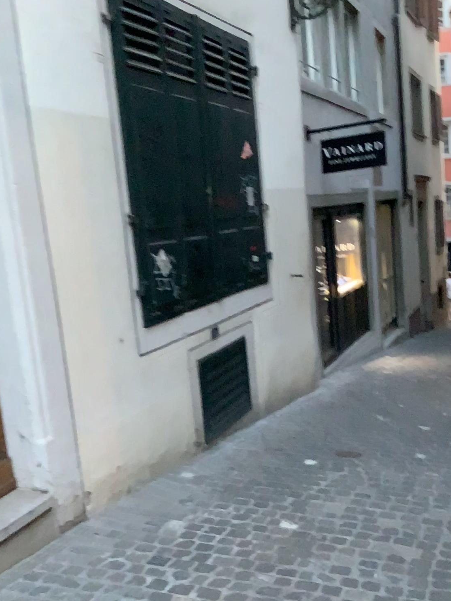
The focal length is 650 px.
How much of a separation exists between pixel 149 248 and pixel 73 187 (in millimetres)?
801

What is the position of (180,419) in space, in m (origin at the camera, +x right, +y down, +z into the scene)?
(-0.31, 0.81, 4.40)

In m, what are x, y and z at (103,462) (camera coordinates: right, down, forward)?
(-0.68, 0.90, 3.59)

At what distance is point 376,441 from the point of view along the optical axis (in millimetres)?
4726

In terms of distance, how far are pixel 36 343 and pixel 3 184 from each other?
0.76 m

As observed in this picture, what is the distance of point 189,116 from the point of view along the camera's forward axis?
4612 millimetres

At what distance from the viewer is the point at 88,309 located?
138 inches

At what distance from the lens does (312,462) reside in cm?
429

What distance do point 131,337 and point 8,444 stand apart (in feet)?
3.31

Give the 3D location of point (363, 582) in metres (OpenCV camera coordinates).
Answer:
(0.57, 1.15, 2.64)

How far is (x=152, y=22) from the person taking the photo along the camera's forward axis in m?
4.17

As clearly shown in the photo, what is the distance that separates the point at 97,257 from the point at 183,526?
1500 mm

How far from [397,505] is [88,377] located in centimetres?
181

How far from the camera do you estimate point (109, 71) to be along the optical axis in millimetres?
3733

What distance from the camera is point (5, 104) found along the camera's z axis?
301cm

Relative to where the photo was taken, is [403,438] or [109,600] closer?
[109,600]

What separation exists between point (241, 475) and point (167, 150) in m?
2.15

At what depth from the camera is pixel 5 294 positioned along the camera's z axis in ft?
10.1

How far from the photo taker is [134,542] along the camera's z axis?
121 inches
